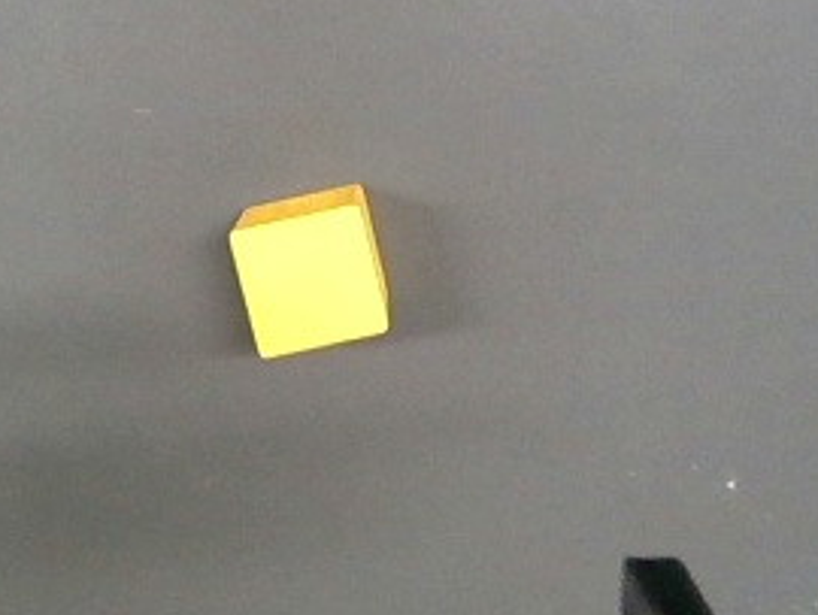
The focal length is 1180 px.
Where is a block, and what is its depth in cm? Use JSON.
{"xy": [310, 274], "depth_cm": 42.8}
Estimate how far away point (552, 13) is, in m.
0.466
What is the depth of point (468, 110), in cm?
47.2
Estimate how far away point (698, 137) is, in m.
0.472
